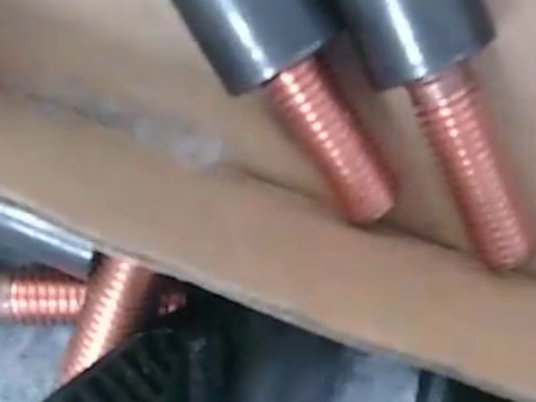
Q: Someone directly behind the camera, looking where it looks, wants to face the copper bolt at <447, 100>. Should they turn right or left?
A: right
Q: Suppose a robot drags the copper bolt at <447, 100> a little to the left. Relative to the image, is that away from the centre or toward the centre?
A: toward the centre
